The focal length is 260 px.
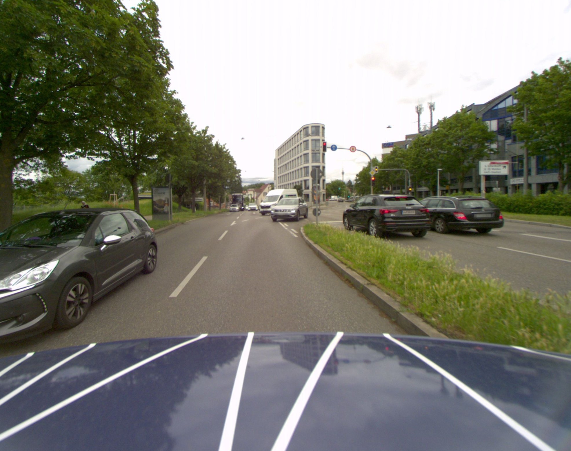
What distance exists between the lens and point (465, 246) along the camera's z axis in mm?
9059

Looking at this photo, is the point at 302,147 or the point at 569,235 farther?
the point at 302,147

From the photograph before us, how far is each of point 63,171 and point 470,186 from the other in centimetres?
5517

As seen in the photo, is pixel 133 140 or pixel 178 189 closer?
pixel 133 140

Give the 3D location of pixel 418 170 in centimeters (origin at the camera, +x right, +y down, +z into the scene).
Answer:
(2677, -1155, 5778)

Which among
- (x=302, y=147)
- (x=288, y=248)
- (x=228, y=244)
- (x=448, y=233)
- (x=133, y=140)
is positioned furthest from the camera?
(x=302, y=147)

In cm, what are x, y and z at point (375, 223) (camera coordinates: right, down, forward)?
(310, -10, 996)

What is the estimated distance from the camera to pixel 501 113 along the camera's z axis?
4387 cm

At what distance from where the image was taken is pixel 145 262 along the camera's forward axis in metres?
5.24

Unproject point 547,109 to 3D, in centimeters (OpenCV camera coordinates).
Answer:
(2303, -1045, 2595)

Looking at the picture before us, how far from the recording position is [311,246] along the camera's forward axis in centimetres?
854

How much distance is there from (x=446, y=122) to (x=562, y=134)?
18730mm

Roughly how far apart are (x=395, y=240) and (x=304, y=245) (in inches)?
134

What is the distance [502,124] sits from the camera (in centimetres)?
4403

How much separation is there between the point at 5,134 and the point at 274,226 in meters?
12.4

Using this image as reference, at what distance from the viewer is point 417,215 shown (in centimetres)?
946

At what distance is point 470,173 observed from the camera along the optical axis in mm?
47454

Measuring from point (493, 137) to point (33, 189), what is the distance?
5120 centimetres

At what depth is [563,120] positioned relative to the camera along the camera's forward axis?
23.7 meters

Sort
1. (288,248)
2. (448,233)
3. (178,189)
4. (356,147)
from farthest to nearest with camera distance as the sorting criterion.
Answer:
(178,189) > (356,147) > (448,233) > (288,248)

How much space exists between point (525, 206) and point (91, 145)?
27.6m

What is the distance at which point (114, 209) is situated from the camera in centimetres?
2241

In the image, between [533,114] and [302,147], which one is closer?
[533,114]
